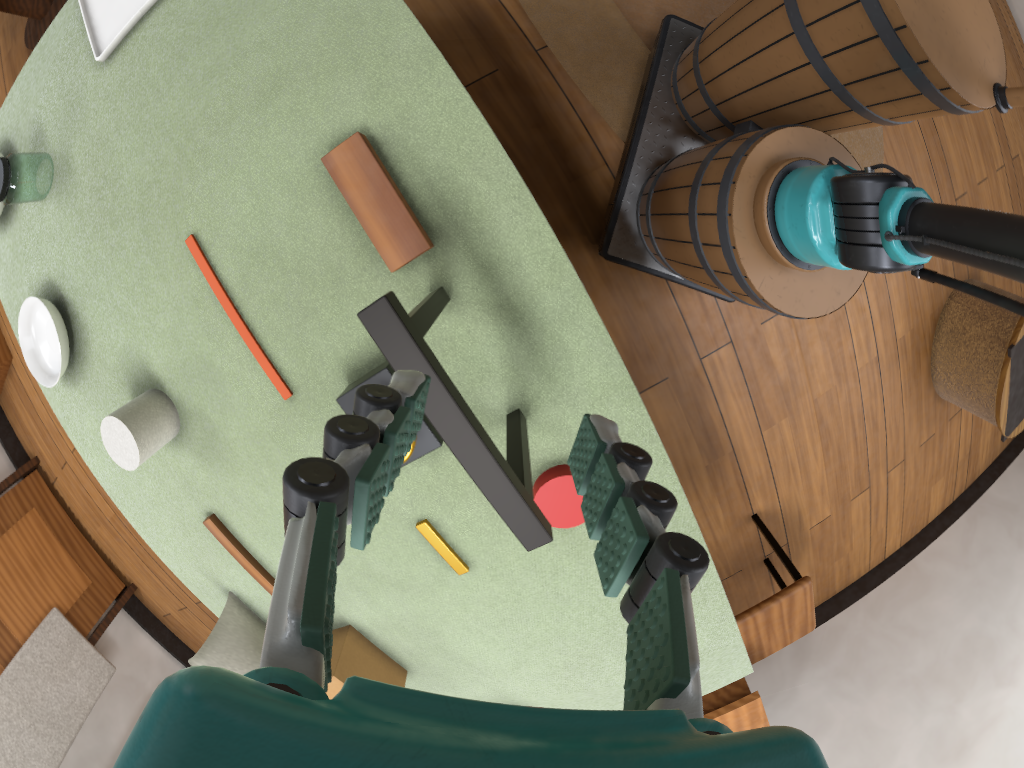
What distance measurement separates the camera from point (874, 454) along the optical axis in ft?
5.491

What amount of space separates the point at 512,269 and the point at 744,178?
432 millimetres

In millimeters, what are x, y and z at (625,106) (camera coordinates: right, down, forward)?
(361, -883, 1179)

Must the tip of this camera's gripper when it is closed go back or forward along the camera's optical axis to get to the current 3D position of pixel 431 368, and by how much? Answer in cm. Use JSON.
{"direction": "forward", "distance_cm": 20.3}

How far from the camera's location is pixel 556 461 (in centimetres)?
65.4

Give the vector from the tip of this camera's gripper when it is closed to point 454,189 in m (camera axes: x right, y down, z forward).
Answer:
(-0.069, -0.265, 0.367)

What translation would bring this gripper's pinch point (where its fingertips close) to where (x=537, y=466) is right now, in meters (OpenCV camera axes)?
(0.042, 0.105, 0.508)

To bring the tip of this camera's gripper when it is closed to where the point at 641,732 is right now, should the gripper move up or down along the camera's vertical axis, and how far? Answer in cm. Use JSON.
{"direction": "down", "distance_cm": 2.2}

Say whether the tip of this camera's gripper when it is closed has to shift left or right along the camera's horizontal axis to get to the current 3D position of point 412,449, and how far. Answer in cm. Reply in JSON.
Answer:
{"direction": "left", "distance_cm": 11.9}

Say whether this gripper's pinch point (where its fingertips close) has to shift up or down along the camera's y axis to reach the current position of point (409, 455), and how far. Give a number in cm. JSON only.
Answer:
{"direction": "down", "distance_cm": 6.9}

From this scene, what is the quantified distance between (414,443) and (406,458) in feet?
0.079

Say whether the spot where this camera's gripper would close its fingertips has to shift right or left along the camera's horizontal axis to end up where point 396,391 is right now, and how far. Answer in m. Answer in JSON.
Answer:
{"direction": "left", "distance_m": 0.033}

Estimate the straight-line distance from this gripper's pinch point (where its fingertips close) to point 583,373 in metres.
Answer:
0.469

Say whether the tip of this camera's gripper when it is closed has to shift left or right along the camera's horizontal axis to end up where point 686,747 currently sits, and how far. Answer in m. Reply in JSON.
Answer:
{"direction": "right", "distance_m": 0.024}

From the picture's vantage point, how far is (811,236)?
50.9cm

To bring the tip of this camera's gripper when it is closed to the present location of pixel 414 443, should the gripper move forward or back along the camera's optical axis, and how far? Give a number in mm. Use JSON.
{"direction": "forward", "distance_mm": 382}

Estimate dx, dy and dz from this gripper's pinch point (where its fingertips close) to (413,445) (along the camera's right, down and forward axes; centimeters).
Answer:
(-11.8, 5.6, 38.2)

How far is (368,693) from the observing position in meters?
0.039

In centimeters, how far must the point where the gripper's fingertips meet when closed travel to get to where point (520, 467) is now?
33.3
